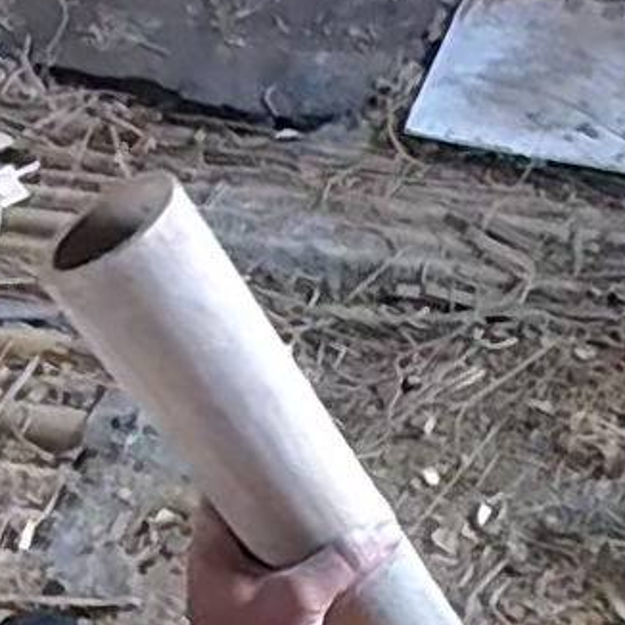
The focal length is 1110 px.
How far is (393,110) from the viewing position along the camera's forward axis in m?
1.688

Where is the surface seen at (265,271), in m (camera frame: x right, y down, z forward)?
(-0.058, -0.052, 1.434)

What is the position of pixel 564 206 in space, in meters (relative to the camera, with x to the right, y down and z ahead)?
(0.355, -0.150, 1.535)

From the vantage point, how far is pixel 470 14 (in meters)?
1.948

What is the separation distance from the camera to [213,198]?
1553 millimetres

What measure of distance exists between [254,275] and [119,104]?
1.481 feet

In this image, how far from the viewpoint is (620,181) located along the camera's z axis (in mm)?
1572

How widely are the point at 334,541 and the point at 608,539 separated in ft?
1.889

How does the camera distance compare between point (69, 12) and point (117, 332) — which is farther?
point (69, 12)

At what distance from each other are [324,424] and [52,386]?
799 mm

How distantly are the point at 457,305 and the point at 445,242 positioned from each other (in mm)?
136

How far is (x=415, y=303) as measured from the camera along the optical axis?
4.513ft

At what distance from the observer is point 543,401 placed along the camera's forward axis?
123.6cm

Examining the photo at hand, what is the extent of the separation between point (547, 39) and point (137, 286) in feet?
5.062

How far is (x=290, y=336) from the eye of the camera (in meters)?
1.326

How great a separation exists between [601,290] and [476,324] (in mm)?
189

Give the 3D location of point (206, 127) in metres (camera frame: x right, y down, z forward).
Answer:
(-0.156, -0.275, 1.683)

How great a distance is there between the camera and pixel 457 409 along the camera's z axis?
123.9 cm

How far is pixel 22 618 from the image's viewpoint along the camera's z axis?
1036mm
